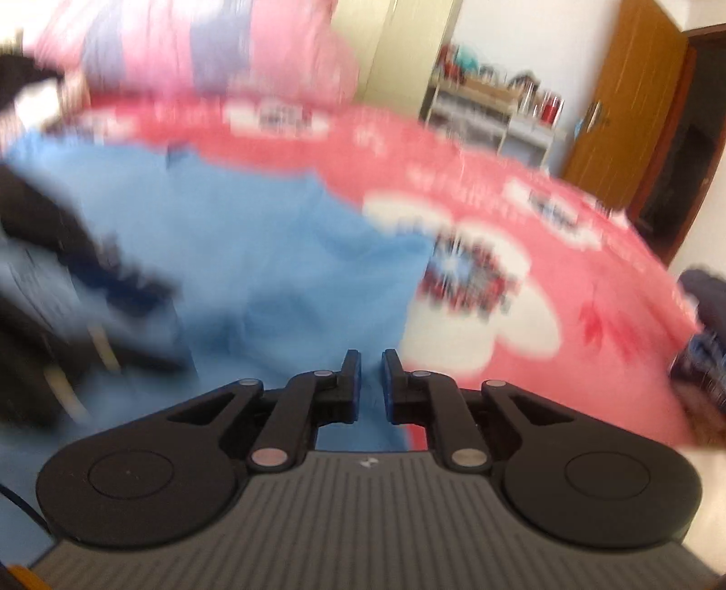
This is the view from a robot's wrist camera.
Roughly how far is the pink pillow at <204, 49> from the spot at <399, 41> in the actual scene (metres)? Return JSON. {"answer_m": 1.661}
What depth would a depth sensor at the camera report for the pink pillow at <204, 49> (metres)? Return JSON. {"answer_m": 0.503}
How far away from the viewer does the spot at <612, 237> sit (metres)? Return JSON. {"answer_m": 0.614}
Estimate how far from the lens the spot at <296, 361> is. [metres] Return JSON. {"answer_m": 0.148}
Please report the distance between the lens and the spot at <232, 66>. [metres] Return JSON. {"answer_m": 0.552}
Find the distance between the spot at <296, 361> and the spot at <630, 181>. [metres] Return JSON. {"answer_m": 2.692}
